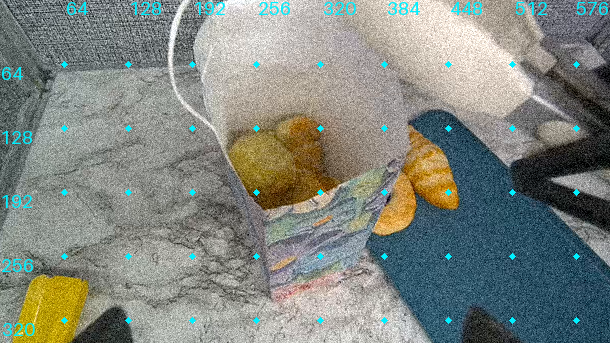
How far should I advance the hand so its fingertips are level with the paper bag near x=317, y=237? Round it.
About 0.16 m.

